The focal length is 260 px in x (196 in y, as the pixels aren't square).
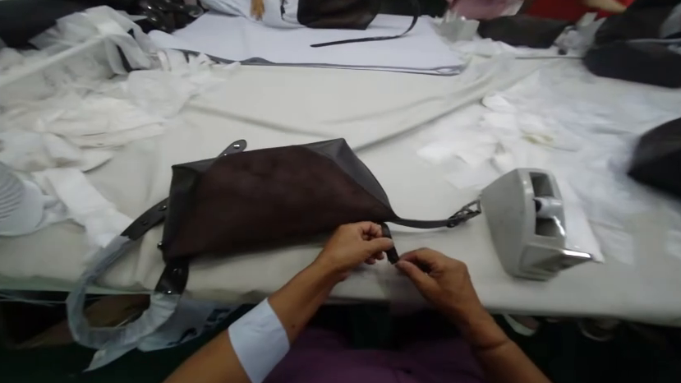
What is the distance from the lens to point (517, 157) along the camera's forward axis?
60.2cm

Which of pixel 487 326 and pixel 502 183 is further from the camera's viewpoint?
pixel 502 183

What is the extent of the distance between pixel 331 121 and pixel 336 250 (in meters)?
0.47

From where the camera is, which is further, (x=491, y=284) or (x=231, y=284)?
(x=491, y=284)

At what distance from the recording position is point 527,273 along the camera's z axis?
16.56 inches

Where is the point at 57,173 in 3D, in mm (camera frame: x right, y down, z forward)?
(-558, -48, 465)

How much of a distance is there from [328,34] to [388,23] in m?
0.37

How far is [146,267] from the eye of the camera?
37.9 centimetres

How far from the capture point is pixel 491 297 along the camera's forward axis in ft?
1.32

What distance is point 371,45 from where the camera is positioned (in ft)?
3.25

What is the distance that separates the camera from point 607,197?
0.56m

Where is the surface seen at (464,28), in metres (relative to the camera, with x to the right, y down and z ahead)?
(0.510, -0.900, 1.061)

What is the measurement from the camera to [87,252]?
382 millimetres

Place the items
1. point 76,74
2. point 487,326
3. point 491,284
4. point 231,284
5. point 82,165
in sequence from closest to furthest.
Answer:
1. point 487,326
2. point 231,284
3. point 491,284
4. point 82,165
5. point 76,74

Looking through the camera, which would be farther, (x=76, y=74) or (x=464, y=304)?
(x=76, y=74)

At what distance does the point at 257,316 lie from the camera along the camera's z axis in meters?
0.28

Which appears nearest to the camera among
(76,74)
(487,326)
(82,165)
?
(487,326)

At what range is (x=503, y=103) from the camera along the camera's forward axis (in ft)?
2.50

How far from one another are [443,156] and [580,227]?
11.59 inches

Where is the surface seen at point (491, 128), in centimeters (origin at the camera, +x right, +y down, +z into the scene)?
(38.4, -21.6, 67.5)

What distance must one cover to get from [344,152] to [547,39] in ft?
4.44

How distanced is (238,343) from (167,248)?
0.20 m

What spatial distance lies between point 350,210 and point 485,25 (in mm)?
1289
